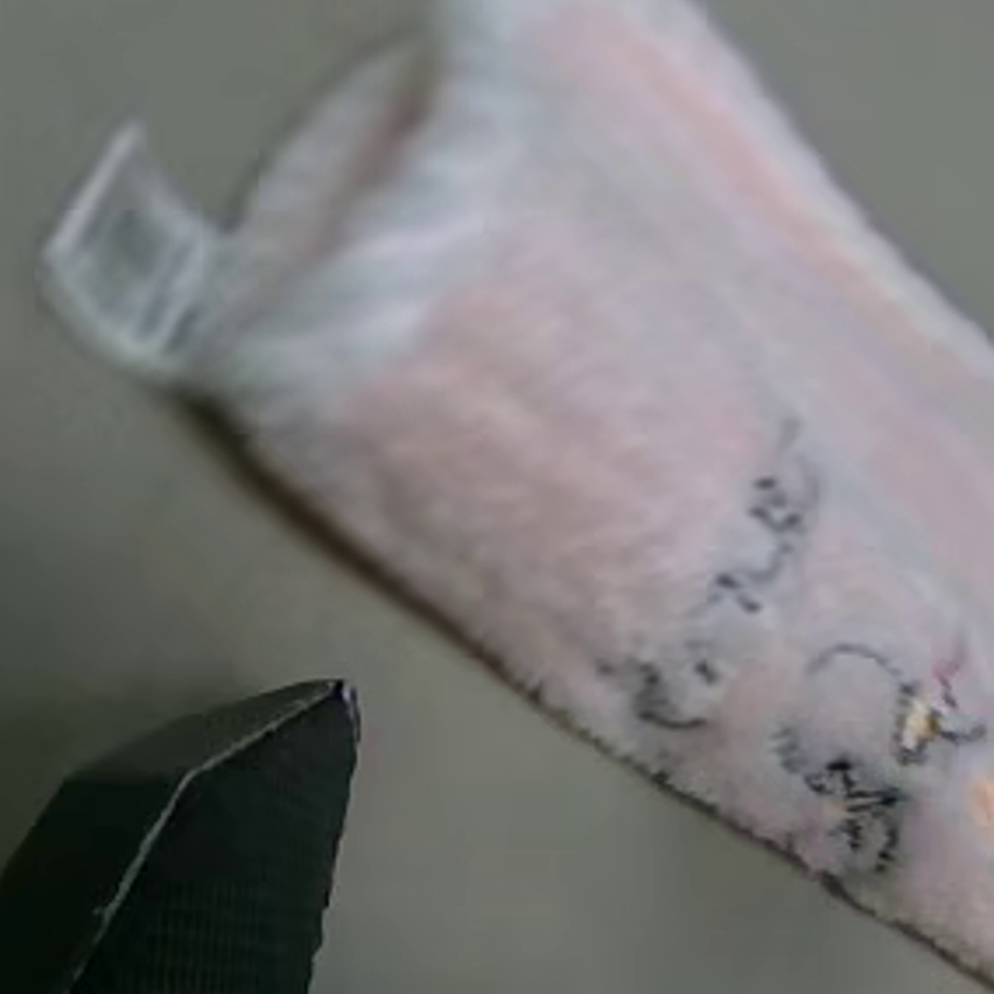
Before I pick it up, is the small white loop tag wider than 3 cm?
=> no
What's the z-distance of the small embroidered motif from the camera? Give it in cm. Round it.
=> 15 cm
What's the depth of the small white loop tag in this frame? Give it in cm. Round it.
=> 12 cm
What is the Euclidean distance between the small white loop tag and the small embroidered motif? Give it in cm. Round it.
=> 8 cm
